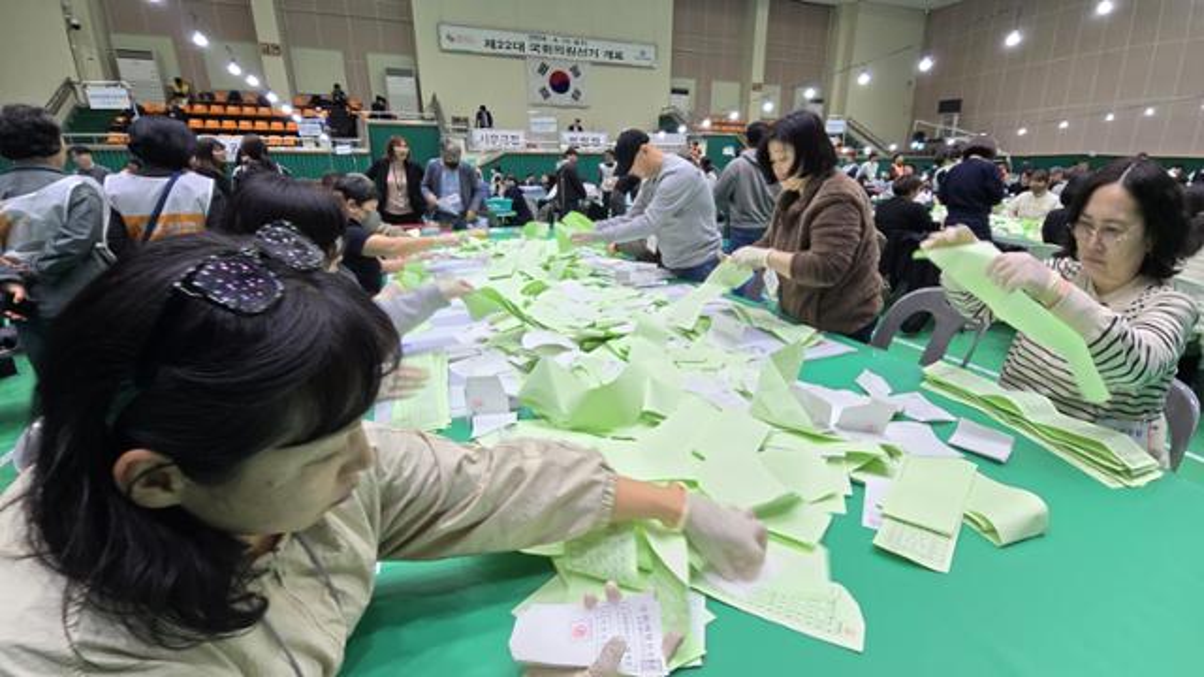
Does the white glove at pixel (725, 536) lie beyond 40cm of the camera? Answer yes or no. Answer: Yes
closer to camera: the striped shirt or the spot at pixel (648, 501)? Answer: The spot at pixel (648, 501)
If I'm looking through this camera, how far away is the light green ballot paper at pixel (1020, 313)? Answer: About 133.7cm
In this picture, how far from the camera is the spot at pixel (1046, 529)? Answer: About 113.0cm
